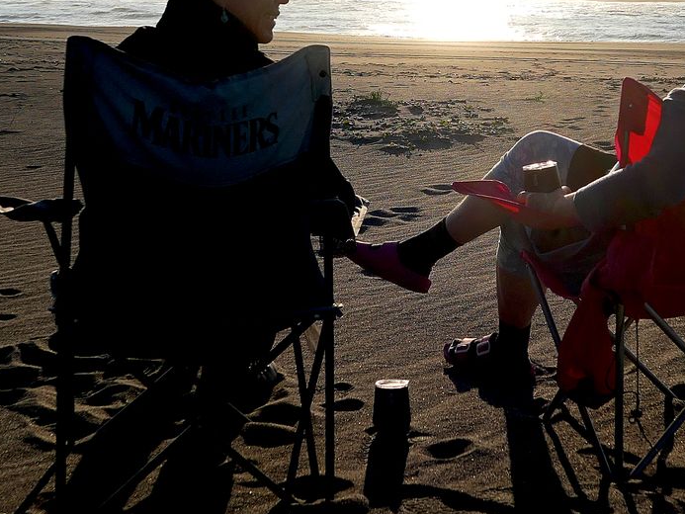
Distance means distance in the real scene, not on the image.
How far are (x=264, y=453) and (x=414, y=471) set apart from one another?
1.87 ft

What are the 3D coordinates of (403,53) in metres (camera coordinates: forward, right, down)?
(21.23, 1.43, -4.73)

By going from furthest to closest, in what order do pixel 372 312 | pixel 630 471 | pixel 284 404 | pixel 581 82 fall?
pixel 581 82 > pixel 372 312 > pixel 284 404 > pixel 630 471

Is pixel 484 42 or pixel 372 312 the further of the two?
pixel 484 42

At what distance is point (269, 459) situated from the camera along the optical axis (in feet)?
11.1

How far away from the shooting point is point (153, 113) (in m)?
2.83

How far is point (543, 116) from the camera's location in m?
10.9

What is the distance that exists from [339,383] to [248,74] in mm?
1679

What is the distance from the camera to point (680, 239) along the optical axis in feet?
8.90

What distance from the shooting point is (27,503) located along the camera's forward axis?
308 centimetres

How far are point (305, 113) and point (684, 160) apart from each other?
1.17 metres

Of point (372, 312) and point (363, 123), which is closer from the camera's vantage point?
point (372, 312)

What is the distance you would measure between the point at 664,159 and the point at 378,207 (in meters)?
4.38

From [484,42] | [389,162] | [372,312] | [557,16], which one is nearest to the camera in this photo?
[372,312]

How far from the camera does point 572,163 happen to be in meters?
3.46

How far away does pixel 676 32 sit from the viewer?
101 feet

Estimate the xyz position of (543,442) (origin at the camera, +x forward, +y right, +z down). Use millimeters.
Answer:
(3432, 749, 690)

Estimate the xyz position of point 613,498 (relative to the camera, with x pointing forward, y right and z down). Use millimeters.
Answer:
(3033, 895, 797)

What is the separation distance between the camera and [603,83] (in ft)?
45.9

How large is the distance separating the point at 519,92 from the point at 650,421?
10181 mm

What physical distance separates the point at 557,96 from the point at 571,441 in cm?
981

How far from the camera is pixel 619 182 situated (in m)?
2.65

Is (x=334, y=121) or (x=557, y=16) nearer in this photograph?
(x=334, y=121)
